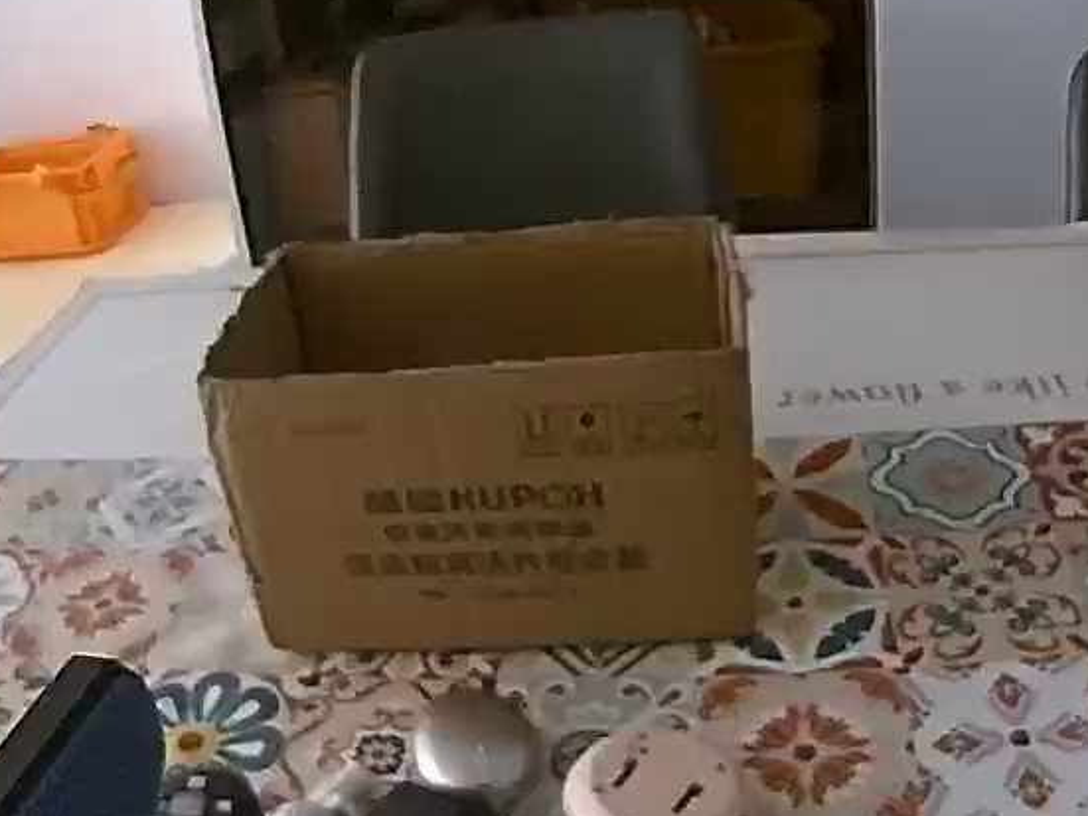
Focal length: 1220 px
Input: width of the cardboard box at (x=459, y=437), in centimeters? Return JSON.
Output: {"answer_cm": 22.8}
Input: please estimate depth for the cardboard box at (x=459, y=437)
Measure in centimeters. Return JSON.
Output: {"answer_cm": 49.5}
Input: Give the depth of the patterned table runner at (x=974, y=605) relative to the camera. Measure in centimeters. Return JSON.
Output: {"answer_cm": 55.6}
